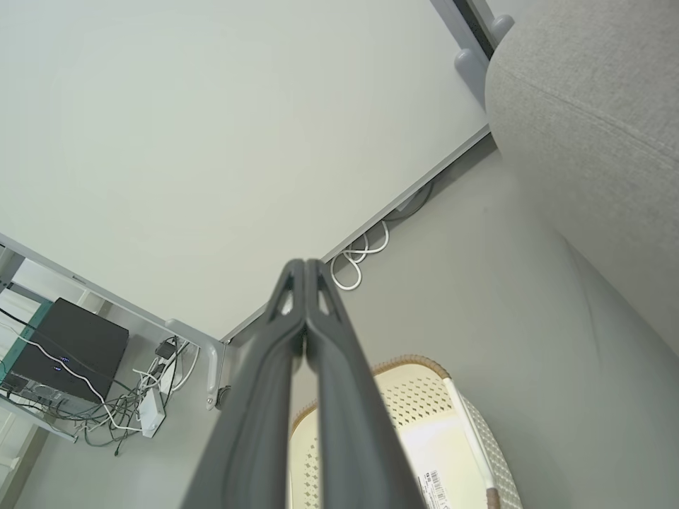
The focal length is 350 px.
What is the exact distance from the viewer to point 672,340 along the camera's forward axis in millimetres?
294

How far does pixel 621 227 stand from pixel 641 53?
0.117 meters

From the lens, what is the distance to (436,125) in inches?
28.91

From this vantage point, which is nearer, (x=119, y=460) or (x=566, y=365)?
(x=566, y=365)

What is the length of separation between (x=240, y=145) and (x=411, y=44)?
375 millimetres

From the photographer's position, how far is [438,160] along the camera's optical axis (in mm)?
784

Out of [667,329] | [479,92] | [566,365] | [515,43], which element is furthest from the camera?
[479,92]

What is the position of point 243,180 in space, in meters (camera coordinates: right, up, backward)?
(-0.209, 0.162, -0.734)

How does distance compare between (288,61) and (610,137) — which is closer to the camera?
(610,137)

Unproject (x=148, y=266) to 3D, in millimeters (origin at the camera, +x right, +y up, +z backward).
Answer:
(-481, -29, -828)

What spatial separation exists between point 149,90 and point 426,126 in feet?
1.792

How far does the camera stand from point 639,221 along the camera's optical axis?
0.235m

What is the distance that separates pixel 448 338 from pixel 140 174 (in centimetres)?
69.1

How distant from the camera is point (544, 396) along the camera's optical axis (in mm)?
485

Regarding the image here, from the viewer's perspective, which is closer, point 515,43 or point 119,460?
point 515,43

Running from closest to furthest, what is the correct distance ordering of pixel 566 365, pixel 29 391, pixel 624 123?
pixel 624 123 < pixel 566 365 < pixel 29 391

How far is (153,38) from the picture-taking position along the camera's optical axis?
1.802 feet

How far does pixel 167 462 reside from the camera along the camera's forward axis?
100.8 centimetres

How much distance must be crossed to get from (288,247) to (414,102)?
1.412 feet

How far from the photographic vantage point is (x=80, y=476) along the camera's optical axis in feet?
4.537

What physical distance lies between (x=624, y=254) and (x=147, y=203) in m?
0.796

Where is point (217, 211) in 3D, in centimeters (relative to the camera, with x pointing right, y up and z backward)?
(-28.0, 9.9, -76.8)

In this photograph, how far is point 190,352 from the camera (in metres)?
1.338
